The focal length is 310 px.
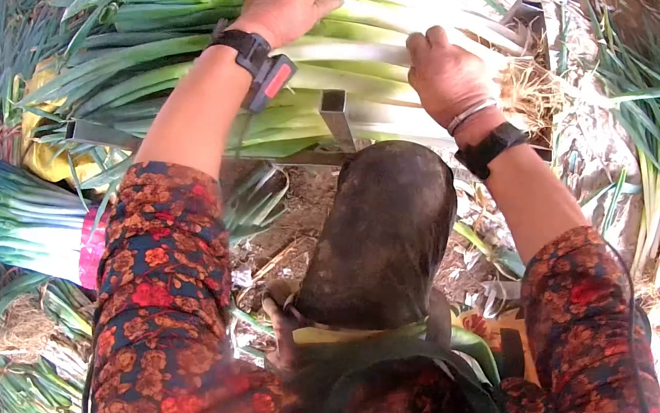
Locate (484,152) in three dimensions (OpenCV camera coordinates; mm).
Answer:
(145, -56, 272)

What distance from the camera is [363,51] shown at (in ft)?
1.08

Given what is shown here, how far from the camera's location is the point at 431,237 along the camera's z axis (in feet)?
0.94

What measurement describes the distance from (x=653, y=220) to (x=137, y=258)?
3.653 ft

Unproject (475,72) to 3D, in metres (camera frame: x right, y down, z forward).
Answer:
(0.144, -0.144, 0.279)

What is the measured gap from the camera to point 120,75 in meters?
0.37

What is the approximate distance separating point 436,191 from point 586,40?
2.971 feet

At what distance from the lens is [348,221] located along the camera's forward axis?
0.30 metres

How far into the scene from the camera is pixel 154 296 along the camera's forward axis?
0.525ft

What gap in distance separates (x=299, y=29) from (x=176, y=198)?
0.21 metres

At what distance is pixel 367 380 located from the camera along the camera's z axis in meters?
0.22

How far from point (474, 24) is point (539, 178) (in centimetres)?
31.3

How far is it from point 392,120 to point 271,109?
0.22 m

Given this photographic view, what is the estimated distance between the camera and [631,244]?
601mm

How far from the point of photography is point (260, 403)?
15.4 cm

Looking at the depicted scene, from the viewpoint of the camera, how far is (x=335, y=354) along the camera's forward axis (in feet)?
0.91

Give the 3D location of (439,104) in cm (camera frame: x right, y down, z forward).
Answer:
(10.8, -10.8, 29.8)
